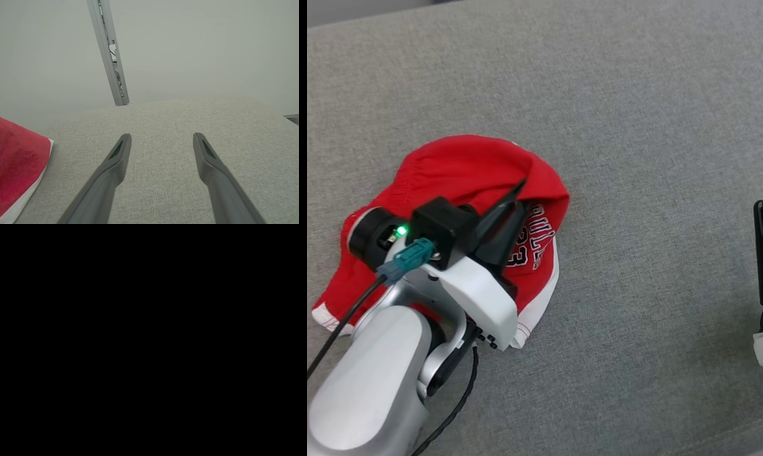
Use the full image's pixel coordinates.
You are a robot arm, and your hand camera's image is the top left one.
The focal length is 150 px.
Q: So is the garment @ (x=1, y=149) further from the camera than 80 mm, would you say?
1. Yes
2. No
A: 1
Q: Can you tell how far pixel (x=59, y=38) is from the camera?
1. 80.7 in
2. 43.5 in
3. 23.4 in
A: 3
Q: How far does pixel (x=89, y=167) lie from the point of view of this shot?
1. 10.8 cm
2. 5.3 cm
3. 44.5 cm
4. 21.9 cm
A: 4
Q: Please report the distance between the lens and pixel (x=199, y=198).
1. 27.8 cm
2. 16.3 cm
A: 2
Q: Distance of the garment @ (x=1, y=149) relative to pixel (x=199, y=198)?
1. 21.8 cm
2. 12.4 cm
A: 1
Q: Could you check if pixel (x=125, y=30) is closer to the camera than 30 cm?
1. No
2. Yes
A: 1
